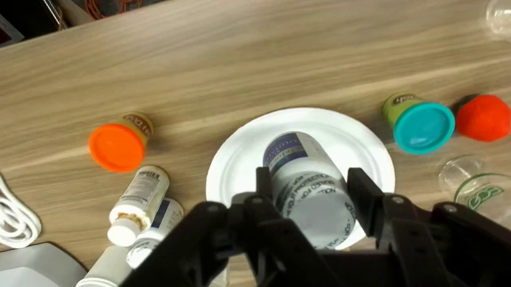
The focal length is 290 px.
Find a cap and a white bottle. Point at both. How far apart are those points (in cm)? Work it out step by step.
Cap: pixel (424, 122), depth ≈ 26.5 cm
White bottle: pixel (133, 211), depth ≈ 28.9 cm
Difference in the image plane ≈ 28.7 cm
Depth difference = 28.9 - 26.5 = 2.4 cm
Total distance = √(difference in the image plane² + depth difference²) = √(28.7² + 2.4²) = 28.8 cm
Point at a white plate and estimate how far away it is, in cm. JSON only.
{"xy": [353, 146], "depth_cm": 32.5}
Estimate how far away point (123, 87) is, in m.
0.31
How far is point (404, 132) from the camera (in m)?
0.27
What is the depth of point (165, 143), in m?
0.34
